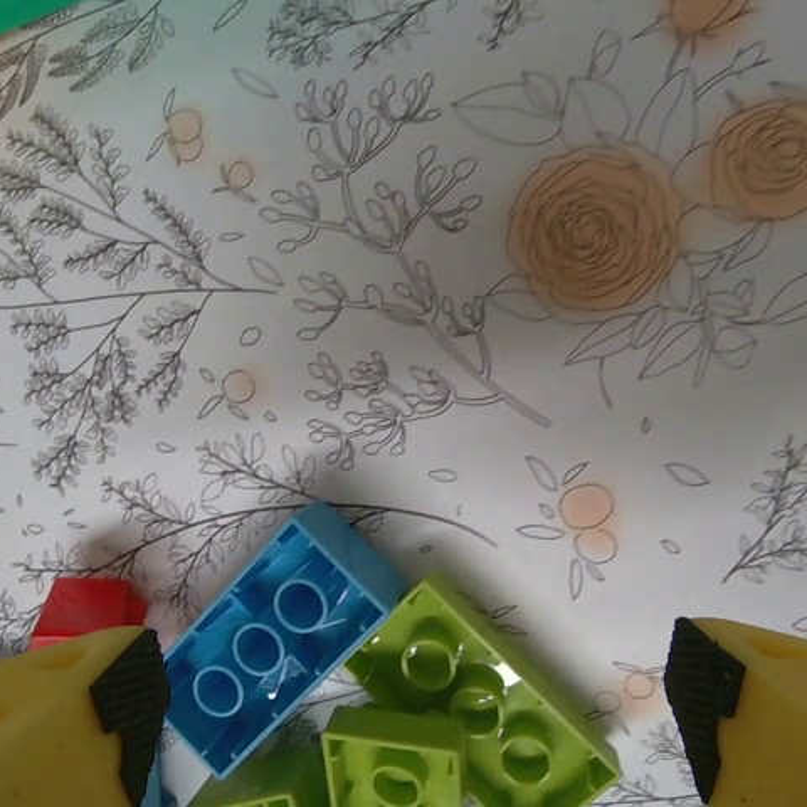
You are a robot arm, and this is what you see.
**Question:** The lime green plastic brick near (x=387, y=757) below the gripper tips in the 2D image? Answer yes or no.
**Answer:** Yes.

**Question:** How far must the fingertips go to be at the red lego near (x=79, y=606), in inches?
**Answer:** approx 4.6 inches

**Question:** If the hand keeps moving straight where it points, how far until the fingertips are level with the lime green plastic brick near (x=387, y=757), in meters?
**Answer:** 0.033 meters or so.

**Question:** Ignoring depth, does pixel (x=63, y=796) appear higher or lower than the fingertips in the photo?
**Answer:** Pixel (x=63, y=796) is lower in the photo.

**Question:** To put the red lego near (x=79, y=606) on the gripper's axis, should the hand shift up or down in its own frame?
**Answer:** To aim directly at the red lego near (x=79, y=606), the end effector must shift, in its own frame, down.

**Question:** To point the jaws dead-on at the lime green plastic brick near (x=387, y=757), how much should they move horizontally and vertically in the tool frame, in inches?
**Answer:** The gripper should go 0.2 inches to the left and 2.6 inches down.

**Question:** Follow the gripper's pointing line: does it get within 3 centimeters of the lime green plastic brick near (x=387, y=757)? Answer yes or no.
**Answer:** No

